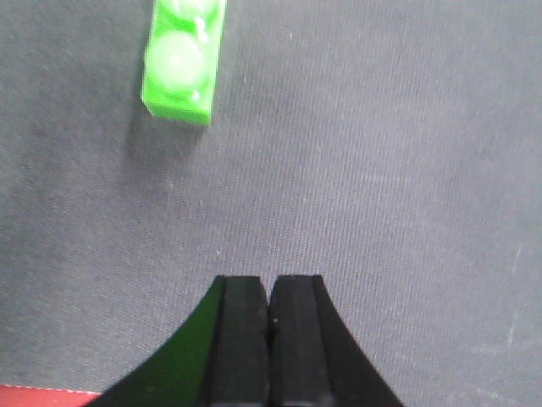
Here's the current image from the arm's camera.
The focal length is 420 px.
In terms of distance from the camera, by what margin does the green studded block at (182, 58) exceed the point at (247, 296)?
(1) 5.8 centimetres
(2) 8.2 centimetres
2
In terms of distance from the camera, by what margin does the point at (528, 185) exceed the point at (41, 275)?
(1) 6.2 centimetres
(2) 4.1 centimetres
2
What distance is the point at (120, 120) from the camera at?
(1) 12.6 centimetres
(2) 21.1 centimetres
2
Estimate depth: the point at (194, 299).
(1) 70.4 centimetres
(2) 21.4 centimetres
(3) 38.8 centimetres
2
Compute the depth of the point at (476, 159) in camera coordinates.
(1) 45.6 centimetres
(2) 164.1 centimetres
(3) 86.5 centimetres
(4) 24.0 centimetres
4
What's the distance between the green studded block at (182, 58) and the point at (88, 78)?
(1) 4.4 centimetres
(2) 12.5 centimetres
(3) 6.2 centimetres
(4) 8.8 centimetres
3
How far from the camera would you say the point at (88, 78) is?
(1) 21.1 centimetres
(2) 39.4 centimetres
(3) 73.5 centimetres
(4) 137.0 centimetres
1
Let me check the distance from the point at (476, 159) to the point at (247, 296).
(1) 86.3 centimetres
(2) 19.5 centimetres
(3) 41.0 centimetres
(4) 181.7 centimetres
2
